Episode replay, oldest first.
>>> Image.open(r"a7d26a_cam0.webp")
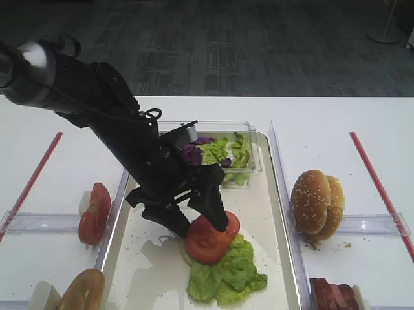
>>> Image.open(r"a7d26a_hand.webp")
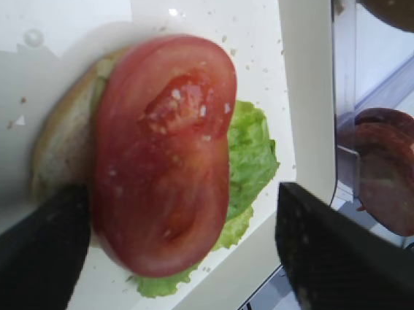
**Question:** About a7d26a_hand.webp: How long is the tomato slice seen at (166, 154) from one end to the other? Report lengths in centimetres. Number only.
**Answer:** 8.9

